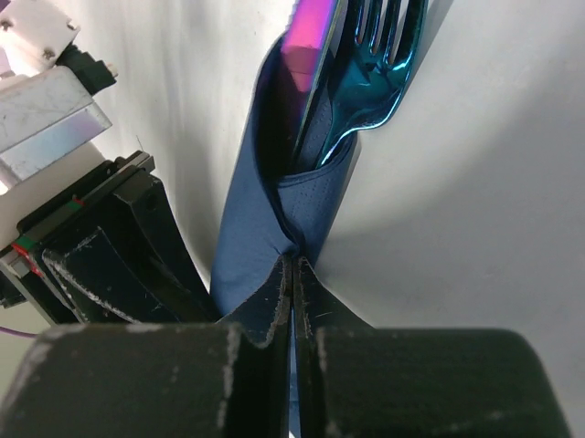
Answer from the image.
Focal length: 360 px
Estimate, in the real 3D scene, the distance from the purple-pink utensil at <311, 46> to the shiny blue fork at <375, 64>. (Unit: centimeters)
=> Approximately 2.2 cm.
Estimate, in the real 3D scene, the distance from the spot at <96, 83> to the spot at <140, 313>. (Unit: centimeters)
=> Approximately 10.7 cm.
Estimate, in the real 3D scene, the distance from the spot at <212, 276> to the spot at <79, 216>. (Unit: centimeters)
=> Approximately 7.8 cm.
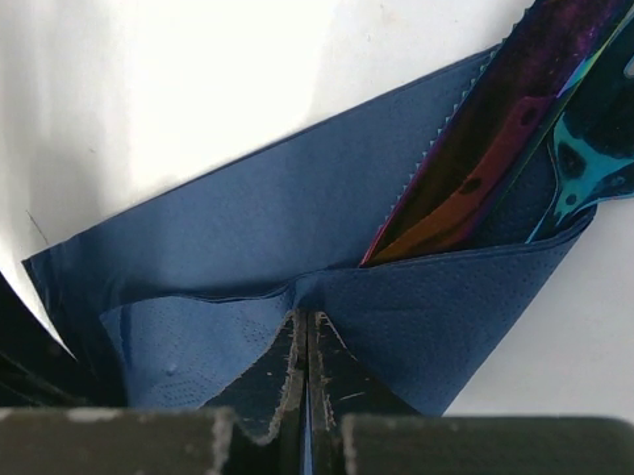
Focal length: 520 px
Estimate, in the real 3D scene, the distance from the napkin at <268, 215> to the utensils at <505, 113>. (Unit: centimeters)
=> Approximately 6.9 cm.
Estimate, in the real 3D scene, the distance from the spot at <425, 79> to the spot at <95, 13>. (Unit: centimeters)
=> Approximately 10.3 cm.
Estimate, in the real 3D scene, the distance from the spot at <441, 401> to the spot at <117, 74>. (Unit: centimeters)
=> Approximately 13.5 cm.
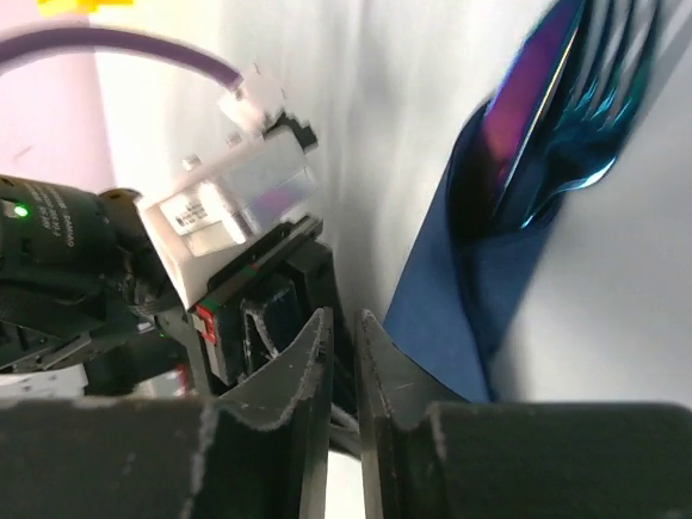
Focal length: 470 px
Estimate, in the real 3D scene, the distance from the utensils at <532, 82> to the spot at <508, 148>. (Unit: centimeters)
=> Approximately 2.1 cm.
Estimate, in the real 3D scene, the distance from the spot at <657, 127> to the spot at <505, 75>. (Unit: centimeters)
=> Approximately 4.6 cm.
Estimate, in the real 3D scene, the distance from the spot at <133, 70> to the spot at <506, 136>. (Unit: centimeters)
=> Approximately 48.1 cm.
